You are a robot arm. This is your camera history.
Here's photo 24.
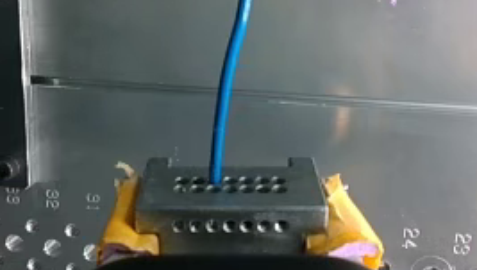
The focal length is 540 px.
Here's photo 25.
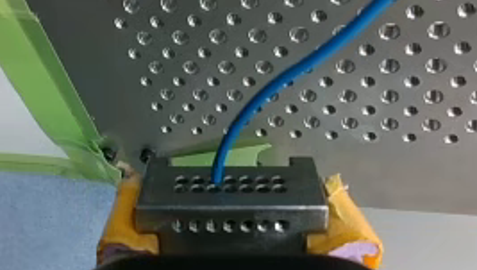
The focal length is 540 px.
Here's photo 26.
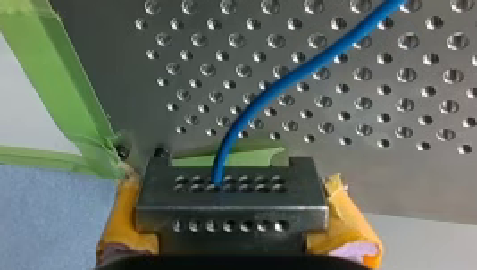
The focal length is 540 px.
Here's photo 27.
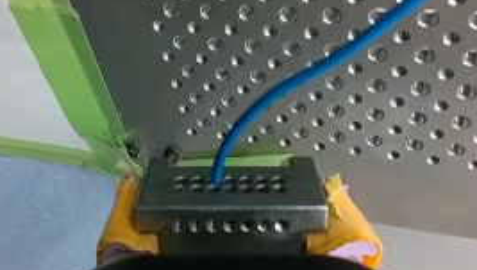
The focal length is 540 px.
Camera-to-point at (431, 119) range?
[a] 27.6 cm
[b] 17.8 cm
a
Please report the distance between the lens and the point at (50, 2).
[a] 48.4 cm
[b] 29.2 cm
b
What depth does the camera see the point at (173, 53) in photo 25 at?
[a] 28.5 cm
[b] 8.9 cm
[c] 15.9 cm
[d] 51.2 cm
a
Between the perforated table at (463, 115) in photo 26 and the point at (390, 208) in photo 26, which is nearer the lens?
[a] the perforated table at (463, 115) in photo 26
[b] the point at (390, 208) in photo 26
a
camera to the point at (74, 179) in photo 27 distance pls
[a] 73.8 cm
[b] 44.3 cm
b
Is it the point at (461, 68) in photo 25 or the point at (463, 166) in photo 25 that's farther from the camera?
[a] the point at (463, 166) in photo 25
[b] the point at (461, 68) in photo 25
a
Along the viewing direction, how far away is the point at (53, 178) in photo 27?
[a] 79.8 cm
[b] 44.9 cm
b
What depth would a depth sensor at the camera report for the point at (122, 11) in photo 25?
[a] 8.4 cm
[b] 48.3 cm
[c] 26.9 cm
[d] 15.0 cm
c
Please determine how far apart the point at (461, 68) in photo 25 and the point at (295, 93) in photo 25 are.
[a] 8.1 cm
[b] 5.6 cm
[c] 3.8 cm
a
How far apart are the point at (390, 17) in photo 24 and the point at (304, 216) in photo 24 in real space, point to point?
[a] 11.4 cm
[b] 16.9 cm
a
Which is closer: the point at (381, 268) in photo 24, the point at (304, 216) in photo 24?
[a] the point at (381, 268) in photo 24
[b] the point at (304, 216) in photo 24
b
